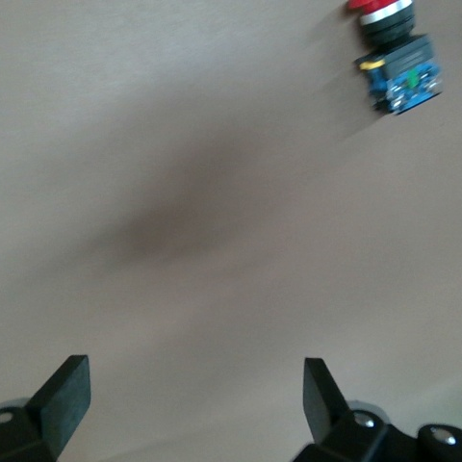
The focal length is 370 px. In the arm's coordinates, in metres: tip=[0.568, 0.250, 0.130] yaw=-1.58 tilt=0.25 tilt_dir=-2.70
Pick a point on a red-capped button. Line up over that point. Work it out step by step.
Red-capped button: pixel (391, 49)
Where the gripper would land: (189, 250)
Error right in the picture ≈ 0.134 m
Error up in the picture ≈ 0.141 m
Picture right, in the arm's axes = (cos(yaw), sin(yaw)) = (cos(-1.58), sin(-1.58)) = (-0.009, -1.000)
Picture up, in the arm's axes = (-sin(yaw), cos(yaw)) = (1.000, -0.009)
Move = error right * picture right + error up * picture up = 0.134 * (-0.009, -1.000) + 0.141 * (1.000, -0.009) = (0.140, -0.135) m
New position = tip + move = (0.568, 0.250) + (0.140, -0.135) = (0.708, 0.115) m
Length of the move = sqrt(0.140^2 + (-0.135)^2) = 0.194 m
Lined up before the move (within 0.02 m)? 0.194 >= 0.02, so no
